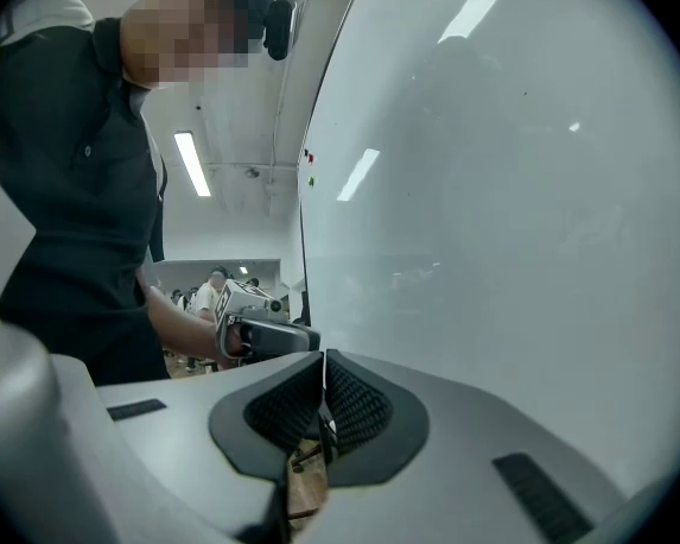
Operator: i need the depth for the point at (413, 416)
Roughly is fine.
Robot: Around 2 in.
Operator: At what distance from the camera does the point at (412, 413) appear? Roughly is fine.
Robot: Maybe 2 in.
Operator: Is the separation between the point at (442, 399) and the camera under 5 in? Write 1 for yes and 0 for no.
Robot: 1
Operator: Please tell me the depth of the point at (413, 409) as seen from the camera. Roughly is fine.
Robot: Roughly 2 in.
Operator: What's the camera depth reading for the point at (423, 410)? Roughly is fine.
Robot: The point at (423, 410) sits about 2 in away.
